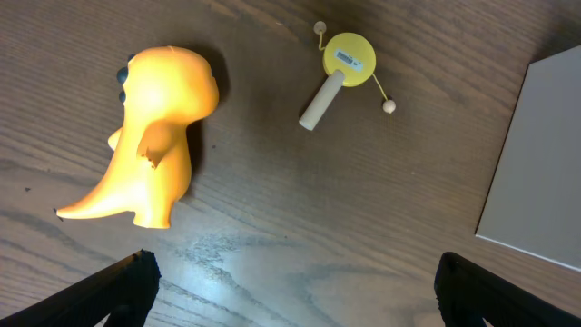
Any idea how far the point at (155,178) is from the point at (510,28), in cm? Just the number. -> 36.4
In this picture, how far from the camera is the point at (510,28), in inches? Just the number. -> 11.8
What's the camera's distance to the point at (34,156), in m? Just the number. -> 0.256
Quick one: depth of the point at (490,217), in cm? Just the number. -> 28.2
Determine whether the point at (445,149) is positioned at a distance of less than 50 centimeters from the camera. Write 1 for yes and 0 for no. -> 1
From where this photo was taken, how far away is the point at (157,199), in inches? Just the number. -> 8.3
